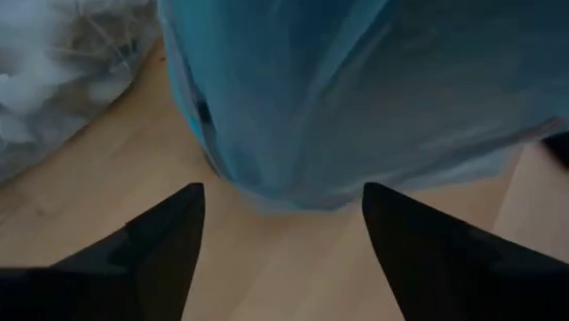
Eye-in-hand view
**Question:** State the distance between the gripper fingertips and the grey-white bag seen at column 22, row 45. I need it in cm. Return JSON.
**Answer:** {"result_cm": 25}

